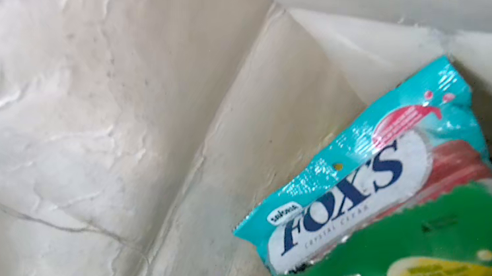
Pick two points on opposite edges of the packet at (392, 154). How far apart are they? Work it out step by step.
Actual span ≈ 10.7 cm
Opposite edges: (257, 206), (477, 122)
Span in pixels = √((477 − 257)² + (206 − 122)²) = 235 px
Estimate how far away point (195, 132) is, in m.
0.205
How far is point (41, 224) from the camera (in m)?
0.181
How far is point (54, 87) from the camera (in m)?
0.149
